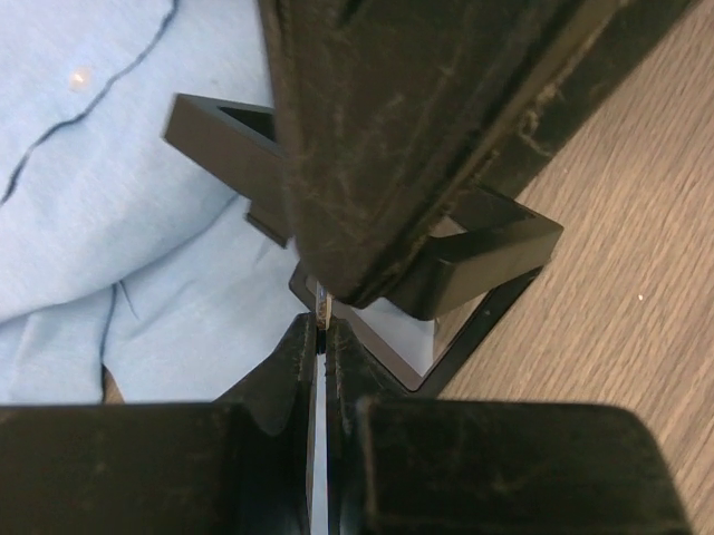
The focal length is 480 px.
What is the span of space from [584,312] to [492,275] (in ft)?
0.372

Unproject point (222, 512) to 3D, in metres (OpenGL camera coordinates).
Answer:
(-0.009, -0.016, -0.032)

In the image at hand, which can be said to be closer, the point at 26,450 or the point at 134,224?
the point at 26,450

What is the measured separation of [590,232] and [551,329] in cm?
3.9

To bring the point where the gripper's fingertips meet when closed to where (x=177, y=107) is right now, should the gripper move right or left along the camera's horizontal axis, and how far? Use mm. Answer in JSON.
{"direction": "left", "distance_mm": 23}

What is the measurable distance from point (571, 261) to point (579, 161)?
0.128ft

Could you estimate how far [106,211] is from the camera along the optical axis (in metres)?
0.181

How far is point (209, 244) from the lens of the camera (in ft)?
0.684

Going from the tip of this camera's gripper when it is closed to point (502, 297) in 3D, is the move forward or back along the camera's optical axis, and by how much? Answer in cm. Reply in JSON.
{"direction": "forward", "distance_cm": 3.6}

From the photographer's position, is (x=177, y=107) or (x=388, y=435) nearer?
(x=388, y=435)

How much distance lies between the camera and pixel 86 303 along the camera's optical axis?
20.3 cm

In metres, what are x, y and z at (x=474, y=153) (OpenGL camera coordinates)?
(0.013, 0.013, -0.055)

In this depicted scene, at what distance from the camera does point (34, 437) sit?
0.102 ft

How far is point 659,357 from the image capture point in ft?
0.576

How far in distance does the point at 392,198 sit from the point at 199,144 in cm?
4.8

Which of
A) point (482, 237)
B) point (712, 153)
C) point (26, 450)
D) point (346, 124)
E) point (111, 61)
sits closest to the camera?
point (26, 450)

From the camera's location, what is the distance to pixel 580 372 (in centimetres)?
17.9

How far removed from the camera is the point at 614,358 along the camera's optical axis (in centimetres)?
17.8

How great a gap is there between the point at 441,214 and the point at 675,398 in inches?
6.19

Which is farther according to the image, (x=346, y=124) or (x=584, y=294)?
(x=584, y=294)

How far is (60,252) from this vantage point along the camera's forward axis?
0.183 metres

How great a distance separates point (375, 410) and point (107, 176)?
0.183 meters

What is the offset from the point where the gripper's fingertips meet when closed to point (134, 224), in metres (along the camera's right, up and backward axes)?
(-0.075, 0.036, -0.034)

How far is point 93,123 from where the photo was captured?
0.198m

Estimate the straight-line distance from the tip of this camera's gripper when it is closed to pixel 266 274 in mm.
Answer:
60

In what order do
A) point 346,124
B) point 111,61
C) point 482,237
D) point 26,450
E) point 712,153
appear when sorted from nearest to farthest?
point 26,450
point 346,124
point 482,237
point 712,153
point 111,61

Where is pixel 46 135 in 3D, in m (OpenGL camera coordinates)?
(-0.134, 0.057, -0.198)
